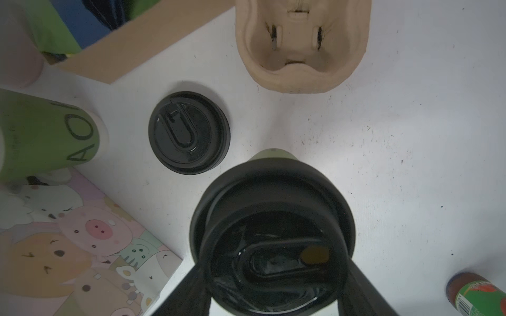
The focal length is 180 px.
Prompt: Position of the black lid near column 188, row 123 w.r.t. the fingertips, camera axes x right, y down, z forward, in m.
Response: (-0.082, -0.090, 0.095)

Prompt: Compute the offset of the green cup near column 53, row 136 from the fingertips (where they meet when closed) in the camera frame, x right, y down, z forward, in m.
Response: (-0.202, -0.074, 0.073)

